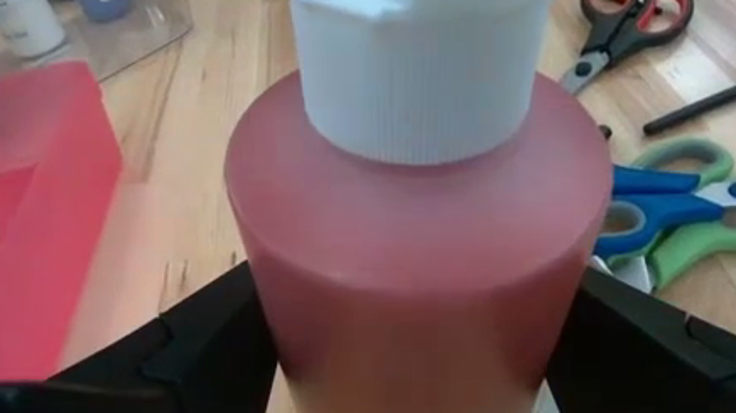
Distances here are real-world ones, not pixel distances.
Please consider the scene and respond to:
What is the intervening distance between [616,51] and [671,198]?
0.147 meters

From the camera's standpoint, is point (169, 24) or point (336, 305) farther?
point (169, 24)

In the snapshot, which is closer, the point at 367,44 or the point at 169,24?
the point at 367,44

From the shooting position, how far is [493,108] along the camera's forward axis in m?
0.061

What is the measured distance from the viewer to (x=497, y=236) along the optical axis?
6.2 centimetres

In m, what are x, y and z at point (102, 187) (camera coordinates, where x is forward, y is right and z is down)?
(0.328, -0.161, -0.011)

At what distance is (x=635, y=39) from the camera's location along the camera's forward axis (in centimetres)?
36.0

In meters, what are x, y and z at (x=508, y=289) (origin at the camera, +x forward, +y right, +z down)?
(0.061, 0.016, 0.009)

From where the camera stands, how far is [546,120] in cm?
7.4

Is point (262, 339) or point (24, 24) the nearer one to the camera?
point (262, 339)

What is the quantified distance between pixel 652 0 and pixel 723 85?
90 mm

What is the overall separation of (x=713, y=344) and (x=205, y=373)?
61 millimetres

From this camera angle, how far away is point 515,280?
0.061m

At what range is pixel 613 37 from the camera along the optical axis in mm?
364

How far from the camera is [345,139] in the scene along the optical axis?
2.53 inches

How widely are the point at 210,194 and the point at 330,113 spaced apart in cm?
28.4

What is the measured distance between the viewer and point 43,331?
0.253 metres

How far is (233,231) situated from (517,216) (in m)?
0.263

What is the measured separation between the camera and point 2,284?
0.730ft

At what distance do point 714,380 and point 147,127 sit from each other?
394 millimetres

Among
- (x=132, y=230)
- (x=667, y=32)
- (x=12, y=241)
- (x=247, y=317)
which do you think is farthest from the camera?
(x=667, y=32)

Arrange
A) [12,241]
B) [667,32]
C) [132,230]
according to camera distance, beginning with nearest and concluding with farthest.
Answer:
[12,241], [132,230], [667,32]

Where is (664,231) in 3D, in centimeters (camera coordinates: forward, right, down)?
(24.9, 13.4, 1.1)
